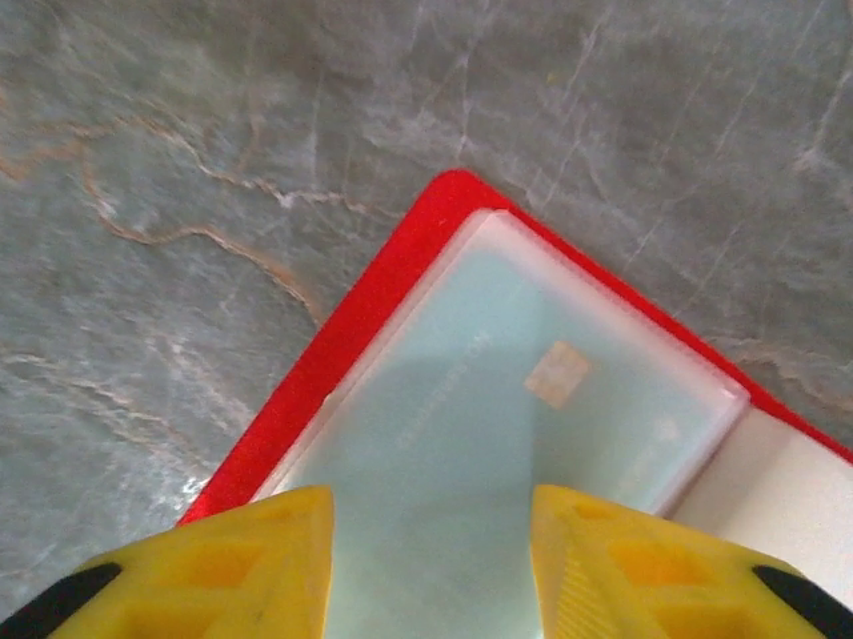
* **fingertips → the pale teal credit card at column 533, row 386:** 2.9 cm
